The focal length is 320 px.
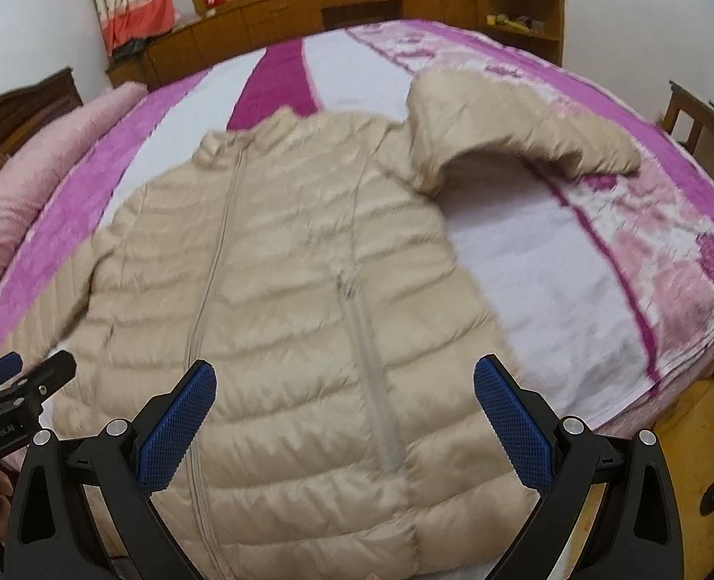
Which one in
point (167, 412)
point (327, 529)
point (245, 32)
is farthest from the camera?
point (245, 32)

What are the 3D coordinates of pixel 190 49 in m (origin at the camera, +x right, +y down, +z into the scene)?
(-1.124, -1.622, 1.433)

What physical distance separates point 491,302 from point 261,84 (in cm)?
78.8

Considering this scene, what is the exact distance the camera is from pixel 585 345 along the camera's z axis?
0.182 metres

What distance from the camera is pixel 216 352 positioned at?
0.209m

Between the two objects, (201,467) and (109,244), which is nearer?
(201,467)

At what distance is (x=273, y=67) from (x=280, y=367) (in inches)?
39.06

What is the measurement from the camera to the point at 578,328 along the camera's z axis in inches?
7.50

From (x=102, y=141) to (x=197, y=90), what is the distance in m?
0.451

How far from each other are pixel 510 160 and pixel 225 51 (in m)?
2.168

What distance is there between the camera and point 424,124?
0.865ft

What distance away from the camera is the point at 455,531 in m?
0.131

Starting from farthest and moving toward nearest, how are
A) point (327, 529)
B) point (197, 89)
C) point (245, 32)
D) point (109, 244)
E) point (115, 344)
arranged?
point (245, 32), point (197, 89), point (109, 244), point (115, 344), point (327, 529)

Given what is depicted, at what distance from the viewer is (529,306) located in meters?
0.212

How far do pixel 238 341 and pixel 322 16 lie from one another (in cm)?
226.5

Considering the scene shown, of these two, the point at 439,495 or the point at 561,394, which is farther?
the point at 561,394

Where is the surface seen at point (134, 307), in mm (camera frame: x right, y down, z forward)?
(-223, 20, 259)

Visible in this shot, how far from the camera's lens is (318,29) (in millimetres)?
1546

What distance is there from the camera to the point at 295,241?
0.274 metres

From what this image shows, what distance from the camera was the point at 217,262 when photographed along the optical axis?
277 millimetres

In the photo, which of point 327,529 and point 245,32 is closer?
point 327,529

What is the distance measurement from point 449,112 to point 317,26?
2.055m

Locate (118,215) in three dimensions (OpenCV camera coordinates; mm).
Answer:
(-370, -111, 373)
